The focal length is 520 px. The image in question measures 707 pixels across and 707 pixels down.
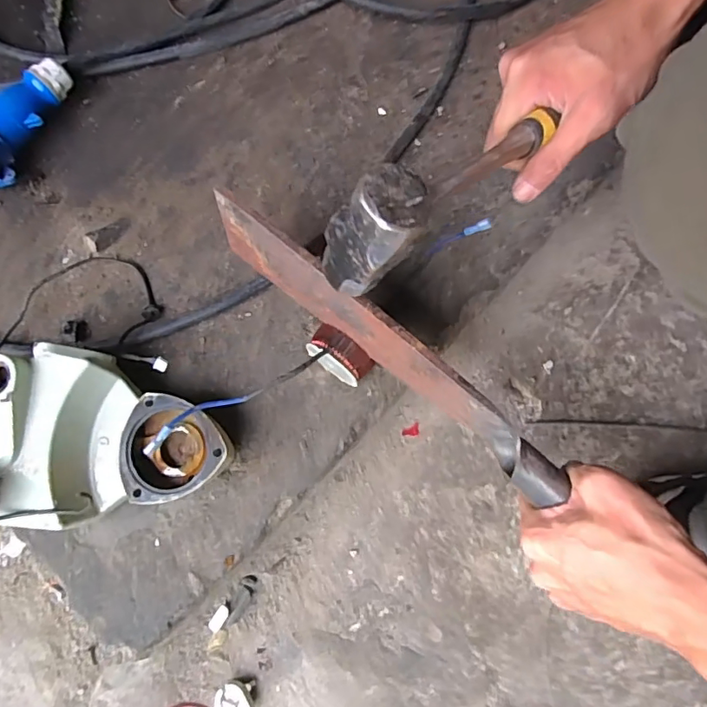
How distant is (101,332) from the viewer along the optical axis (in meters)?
0.45

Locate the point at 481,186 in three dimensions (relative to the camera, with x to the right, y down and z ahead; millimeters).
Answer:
(121, -158, 495)

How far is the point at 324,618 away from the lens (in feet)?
1.40

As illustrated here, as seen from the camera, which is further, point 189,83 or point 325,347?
point 189,83

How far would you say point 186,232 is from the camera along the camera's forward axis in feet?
1.57

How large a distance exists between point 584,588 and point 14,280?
52.0 centimetres

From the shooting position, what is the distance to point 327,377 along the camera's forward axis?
0.44 m

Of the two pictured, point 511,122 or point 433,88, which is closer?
point 511,122

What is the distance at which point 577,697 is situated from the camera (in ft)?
1.34

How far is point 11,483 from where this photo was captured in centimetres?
36.2

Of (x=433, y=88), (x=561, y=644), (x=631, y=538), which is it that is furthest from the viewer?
(x=433, y=88)

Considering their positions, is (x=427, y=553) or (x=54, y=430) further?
(x=427, y=553)

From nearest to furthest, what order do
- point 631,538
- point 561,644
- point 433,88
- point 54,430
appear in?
point 631,538 → point 54,430 → point 561,644 → point 433,88

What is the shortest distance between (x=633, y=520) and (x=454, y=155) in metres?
0.36

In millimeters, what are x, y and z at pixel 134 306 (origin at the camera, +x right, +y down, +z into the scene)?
(-196, -41, 458)

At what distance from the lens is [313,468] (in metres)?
0.41

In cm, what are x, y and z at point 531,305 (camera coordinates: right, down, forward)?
(17.4, -4.6, 51.0)

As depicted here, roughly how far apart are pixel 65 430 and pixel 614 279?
510 millimetres

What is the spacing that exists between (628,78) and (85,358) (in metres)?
0.40

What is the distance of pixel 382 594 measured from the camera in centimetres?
43.1

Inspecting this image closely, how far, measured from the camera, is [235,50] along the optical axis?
547 millimetres

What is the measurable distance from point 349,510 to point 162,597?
164 millimetres

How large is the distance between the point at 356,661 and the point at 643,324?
40.4 centimetres
